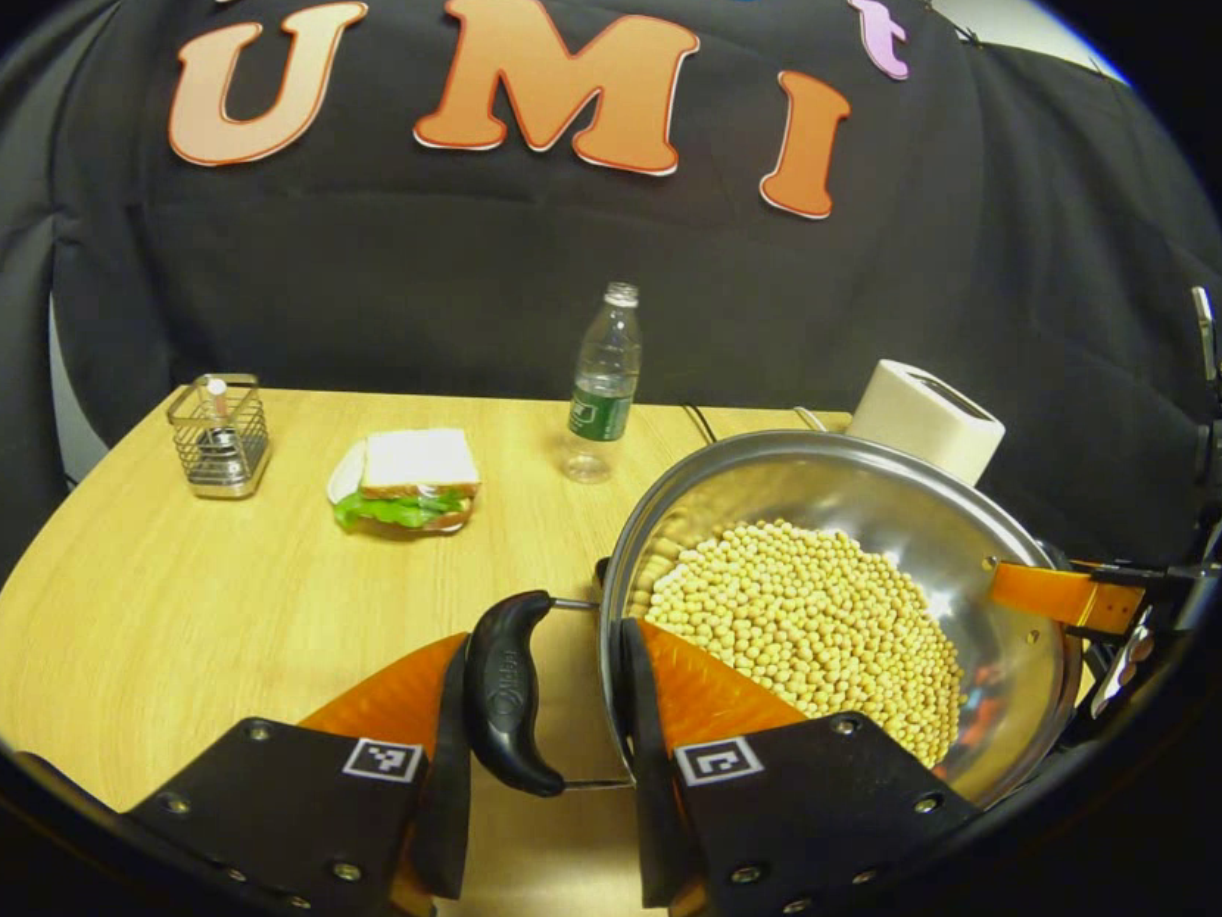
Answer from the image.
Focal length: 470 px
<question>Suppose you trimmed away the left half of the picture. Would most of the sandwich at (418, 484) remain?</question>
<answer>no</answer>
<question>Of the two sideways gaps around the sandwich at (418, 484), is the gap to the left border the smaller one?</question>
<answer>yes</answer>
